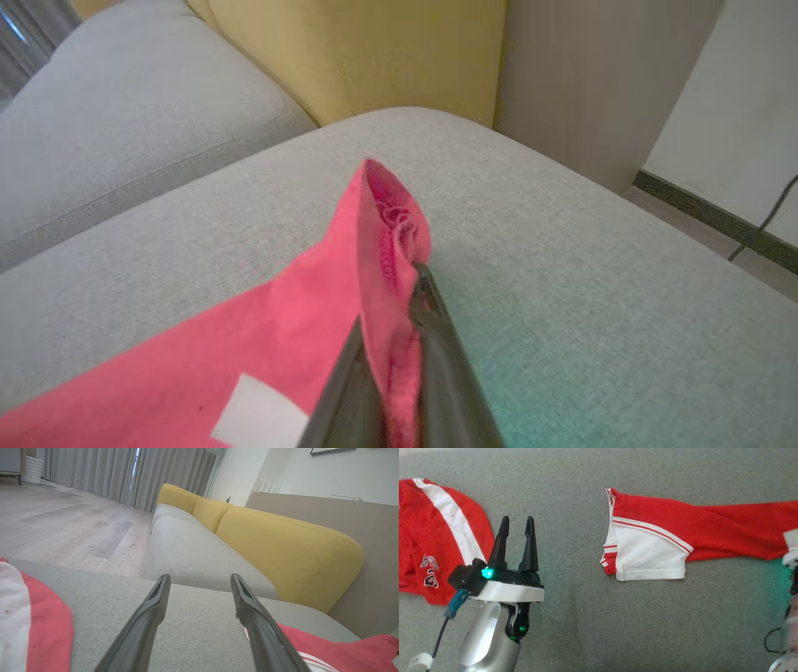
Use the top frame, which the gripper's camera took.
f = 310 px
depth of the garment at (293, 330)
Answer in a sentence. The photo places the garment at (293, 330) at a depth of 137 millimeters.
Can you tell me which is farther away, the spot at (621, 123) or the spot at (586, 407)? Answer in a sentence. Between the spot at (586, 407) and the spot at (621, 123), the one that lies farther from the camera is the spot at (621, 123).
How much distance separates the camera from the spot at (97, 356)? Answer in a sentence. The spot at (97, 356) is at a depth of 147 millimeters.
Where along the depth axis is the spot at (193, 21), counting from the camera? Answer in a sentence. The depth of the spot at (193, 21) is 739 millimeters.
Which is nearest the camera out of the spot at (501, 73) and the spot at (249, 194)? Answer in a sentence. Between the spot at (501, 73) and the spot at (249, 194), the lens is nearest to the spot at (249, 194).
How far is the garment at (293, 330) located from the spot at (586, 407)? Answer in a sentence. The garment at (293, 330) and the spot at (586, 407) sit about 125 millimeters from each other.
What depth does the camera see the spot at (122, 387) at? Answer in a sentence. Measured from the camera, the spot at (122, 387) is 131 millimeters away.
